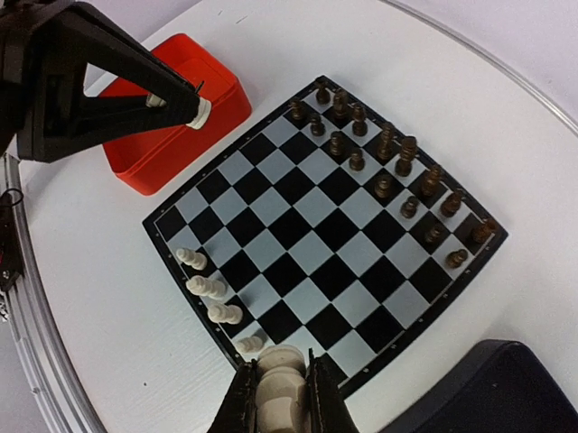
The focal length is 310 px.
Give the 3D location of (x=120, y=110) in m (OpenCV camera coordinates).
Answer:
(-0.081, -0.053, 0.135)

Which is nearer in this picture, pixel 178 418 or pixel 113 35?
pixel 113 35

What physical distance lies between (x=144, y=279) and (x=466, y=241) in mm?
346

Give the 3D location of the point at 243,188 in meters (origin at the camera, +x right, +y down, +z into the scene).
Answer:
(-0.041, -0.029, 0.324)

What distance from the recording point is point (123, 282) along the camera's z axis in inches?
13.24

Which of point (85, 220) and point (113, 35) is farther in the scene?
point (85, 220)

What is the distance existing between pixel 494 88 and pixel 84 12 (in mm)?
437

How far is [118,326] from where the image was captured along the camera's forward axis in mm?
319

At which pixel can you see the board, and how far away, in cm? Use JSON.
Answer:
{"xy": [316, 244], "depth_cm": 28.9}

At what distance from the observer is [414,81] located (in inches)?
13.62

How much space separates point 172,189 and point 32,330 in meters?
0.311

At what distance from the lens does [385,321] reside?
0.252 m

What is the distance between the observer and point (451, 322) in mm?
251

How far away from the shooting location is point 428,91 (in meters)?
0.337

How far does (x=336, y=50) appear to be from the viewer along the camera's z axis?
38.7cm

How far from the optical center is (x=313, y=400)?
70 mm

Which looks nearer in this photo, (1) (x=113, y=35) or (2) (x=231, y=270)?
(1) (x=113, y=35)

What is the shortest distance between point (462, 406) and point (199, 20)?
691 millimetres
